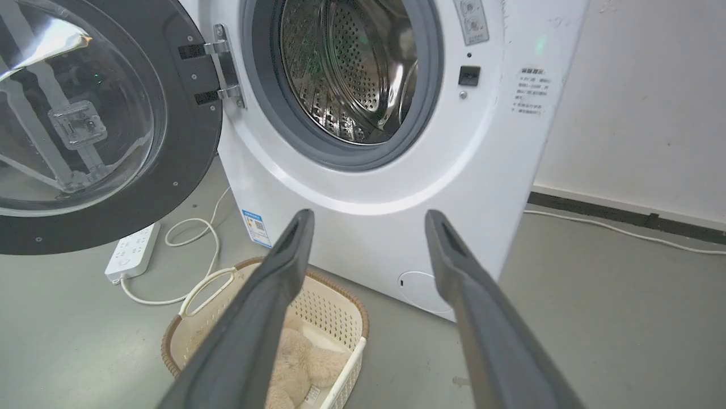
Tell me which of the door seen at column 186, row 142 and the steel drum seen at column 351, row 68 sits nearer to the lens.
the door
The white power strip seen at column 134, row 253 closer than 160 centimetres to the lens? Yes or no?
yes
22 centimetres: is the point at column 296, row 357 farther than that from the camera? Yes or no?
yes
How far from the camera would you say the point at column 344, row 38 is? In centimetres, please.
69.8 centimetres
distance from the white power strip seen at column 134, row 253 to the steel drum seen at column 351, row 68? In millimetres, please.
793 millimetres
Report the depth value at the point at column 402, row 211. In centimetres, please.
45.5 centimetres
